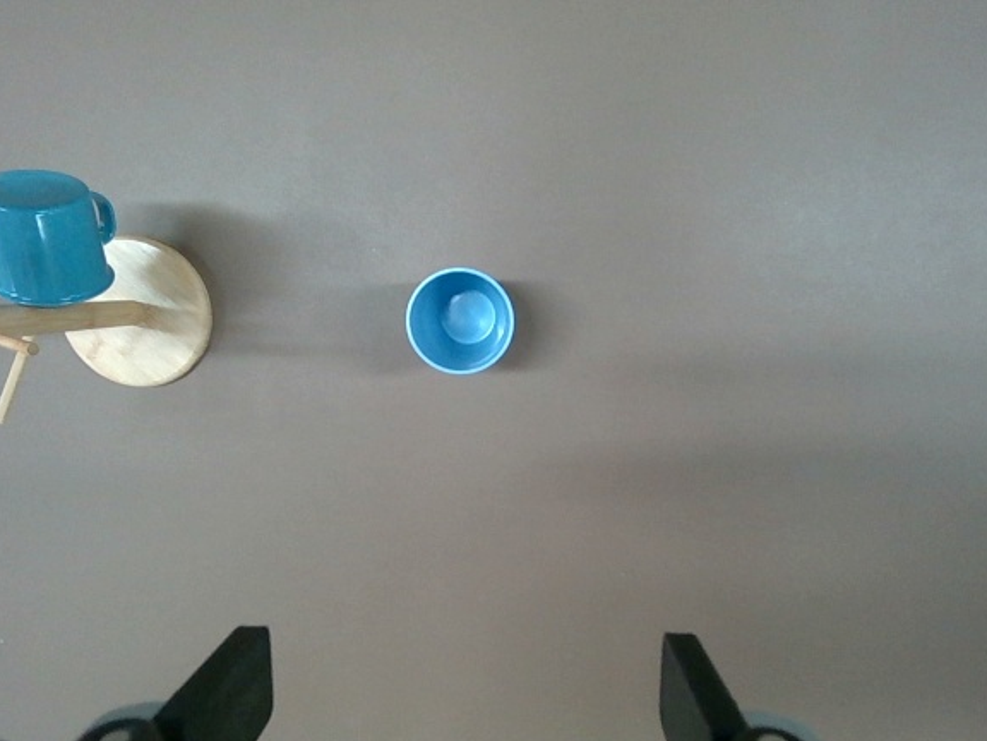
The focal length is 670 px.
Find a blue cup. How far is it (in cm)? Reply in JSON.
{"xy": [48, 227], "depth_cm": 42.8}
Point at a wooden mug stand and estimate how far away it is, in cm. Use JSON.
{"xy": [139, 333], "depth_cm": 58.1}
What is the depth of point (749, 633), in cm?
65.0
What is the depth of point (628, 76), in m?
0.55
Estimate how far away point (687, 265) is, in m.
0.58
